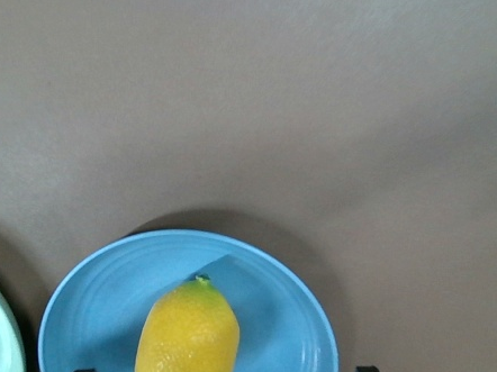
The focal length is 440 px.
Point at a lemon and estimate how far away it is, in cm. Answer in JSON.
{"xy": [190, 334], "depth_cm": 25.0}
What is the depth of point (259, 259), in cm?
27.3
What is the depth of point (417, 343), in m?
0.309
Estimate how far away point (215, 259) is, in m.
0.282
